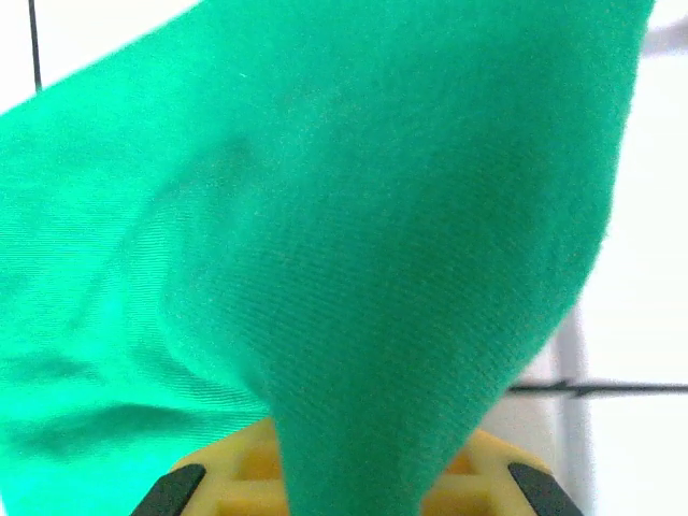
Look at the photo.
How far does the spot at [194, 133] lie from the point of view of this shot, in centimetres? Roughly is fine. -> 15
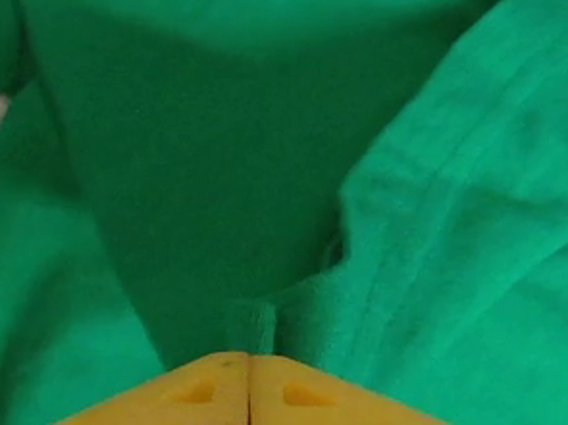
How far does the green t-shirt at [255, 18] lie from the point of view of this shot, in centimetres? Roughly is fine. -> 18
